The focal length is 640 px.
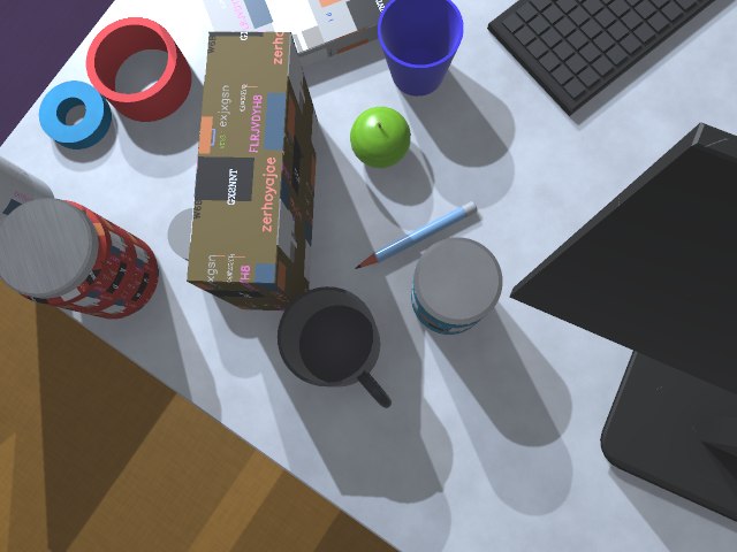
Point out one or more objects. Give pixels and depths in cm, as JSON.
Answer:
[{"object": "cup", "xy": [419, 41], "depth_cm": 67.3}, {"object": "box", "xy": [253, 173], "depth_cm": 48.8}]

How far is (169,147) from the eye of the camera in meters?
0.680

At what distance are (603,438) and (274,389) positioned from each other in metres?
0.317

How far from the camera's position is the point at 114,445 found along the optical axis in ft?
4.015

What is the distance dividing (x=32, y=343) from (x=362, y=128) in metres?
0.964

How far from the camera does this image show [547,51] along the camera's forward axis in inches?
26.12

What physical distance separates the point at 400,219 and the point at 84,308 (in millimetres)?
310

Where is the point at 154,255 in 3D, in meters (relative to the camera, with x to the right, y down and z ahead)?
(-0.218, -0.021, 0.652)

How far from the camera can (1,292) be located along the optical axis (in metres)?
1.287

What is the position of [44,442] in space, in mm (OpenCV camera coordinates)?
(-623, 320, 1231)

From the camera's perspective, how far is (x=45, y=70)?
42.76 inches

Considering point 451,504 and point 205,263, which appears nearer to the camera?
point 205,263

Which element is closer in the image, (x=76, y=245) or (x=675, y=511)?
(x=76, y=245)

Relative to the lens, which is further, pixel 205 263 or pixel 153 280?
pixel 153 280

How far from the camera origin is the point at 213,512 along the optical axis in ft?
3.917

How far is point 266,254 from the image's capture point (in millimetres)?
476

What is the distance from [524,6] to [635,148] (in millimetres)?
188

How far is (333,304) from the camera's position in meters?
0.627
